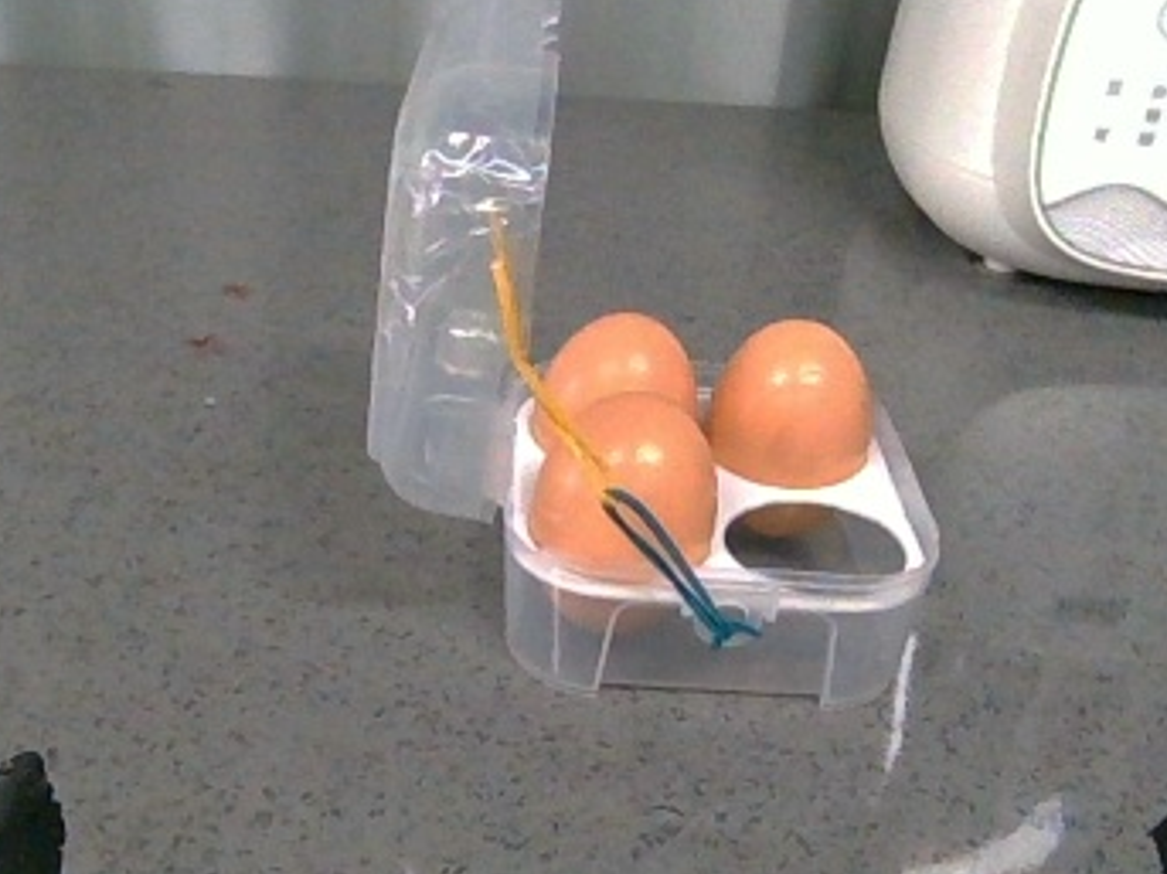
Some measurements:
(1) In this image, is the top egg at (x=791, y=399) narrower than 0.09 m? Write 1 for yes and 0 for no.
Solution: 1
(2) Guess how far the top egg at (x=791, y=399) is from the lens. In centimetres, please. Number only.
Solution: 32.3
